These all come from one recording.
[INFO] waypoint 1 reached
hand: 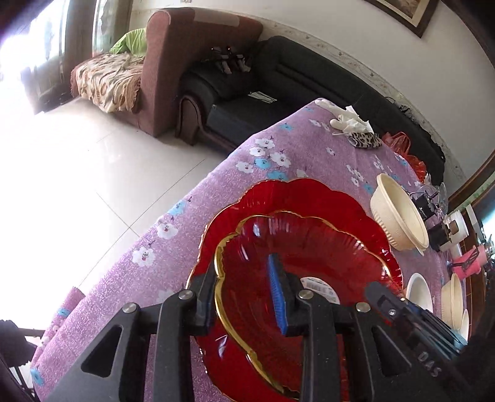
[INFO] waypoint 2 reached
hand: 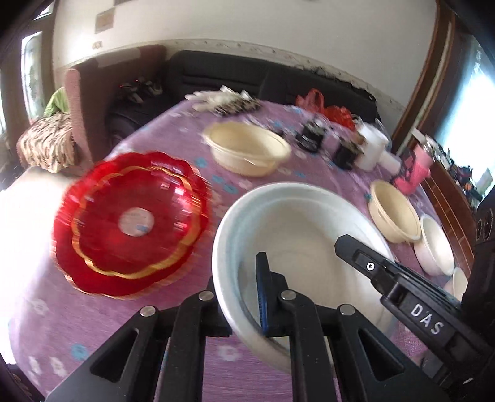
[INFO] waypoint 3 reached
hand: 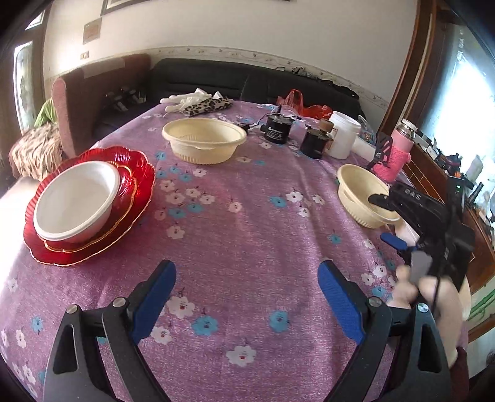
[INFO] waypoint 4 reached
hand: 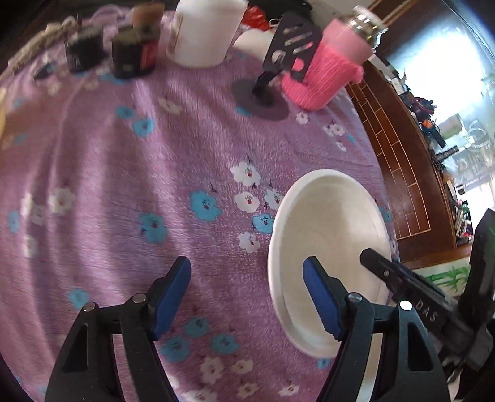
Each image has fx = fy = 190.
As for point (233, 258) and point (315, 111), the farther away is point (315, 111).
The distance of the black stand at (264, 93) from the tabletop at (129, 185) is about 0.21 meters.
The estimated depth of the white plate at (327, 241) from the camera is 0.18 meters.
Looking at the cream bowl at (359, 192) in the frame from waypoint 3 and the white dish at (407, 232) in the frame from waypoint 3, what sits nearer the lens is the white dish.
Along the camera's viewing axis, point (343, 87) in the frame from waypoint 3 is 1.26 meters out.
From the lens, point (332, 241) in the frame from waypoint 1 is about 0.16 meters away.
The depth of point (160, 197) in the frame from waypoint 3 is 0.25 meters.
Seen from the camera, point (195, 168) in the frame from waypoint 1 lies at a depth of 1.18 meters.
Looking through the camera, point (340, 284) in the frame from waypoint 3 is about 0.09 meters away.
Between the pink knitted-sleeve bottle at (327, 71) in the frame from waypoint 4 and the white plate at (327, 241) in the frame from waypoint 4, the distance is 0.20 meters.
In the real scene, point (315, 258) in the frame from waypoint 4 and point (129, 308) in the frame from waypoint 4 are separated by 0.10 meters, point to point.
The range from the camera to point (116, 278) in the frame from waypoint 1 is 0.11 meters.
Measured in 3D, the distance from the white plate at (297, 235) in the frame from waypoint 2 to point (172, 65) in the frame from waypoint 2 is 1.66 meters.
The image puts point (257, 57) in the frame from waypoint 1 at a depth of 1.09 meters.
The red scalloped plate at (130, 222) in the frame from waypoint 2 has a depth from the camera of 0.21 meters.
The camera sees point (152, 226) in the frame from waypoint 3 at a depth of 0.21 meters.
